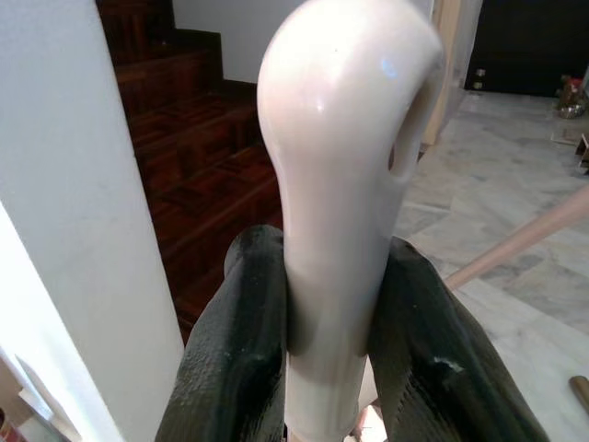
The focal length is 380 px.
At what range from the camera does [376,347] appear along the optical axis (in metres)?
0.077

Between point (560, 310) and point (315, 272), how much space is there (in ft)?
4.304

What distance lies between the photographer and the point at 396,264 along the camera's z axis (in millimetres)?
74

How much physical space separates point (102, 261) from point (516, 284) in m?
1.212

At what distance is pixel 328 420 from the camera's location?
0.316 feet

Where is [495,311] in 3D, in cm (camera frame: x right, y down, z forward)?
(58.1, 26.7, 109.8)

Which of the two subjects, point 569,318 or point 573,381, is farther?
point 569,318

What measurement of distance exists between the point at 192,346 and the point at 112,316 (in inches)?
18.62

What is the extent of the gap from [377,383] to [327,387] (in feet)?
0.053

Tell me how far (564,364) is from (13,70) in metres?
1.214

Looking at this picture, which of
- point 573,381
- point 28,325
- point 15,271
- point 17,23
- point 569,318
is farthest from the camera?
point 569,318

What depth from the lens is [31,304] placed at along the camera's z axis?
1.434ft

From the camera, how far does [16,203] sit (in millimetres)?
340

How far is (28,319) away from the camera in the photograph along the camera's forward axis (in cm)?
48.8

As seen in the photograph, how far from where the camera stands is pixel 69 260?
1.308 feet

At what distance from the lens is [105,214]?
42.0 cm

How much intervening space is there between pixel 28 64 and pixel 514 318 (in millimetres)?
1216

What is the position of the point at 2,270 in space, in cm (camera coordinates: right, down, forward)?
(-34.3, 5.7, 43.1)

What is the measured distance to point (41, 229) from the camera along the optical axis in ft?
1.200

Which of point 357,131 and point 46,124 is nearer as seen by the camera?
point 357,131

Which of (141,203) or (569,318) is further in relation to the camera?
(569,318)

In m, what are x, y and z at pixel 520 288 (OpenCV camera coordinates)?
(0.704, 0.214, 1.180)

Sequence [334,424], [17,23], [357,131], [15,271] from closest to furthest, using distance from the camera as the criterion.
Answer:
[357,131]
[334,424]
[17,23]
[15,271]
